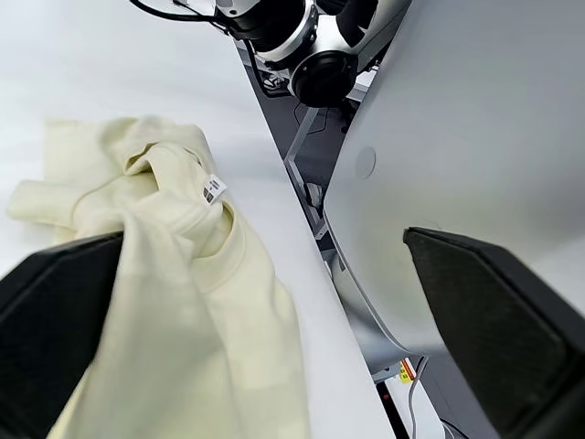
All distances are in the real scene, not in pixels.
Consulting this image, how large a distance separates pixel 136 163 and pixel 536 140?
8.74 inches

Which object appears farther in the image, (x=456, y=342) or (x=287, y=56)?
(x=287, y=56)

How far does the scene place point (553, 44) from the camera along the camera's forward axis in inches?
3.70

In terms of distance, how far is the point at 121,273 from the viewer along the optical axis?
8.2cm

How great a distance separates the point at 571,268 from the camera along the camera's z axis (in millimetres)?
97

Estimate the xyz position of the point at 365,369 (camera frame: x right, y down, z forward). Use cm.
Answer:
(5.2, 9.7, 19.3)

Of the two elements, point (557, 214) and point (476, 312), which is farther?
point (557, 214)

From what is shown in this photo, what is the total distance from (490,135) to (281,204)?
191mm

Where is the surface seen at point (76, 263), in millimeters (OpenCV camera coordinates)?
(-53, 8, 68)

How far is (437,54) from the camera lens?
0.13m

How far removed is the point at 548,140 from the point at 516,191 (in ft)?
0.07

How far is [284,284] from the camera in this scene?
215mm

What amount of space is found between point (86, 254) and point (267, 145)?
29.5 centimetres

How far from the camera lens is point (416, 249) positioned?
0.09 m

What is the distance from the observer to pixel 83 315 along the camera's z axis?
7.0 centimetres

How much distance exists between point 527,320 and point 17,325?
9.8cm

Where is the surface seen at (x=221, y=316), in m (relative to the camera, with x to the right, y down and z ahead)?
(-0.043, 0.053, 0.172)

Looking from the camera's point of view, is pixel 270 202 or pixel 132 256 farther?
pixel 270 202

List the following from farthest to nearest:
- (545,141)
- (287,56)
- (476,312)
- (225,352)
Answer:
(287,56), (225,352), (545,141), (476,312)

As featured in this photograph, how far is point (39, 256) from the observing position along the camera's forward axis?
0.210 feet

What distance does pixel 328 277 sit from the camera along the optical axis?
23.9 cm

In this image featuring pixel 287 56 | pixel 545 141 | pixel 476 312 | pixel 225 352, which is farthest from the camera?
pixel 287 56

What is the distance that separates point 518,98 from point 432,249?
73mm
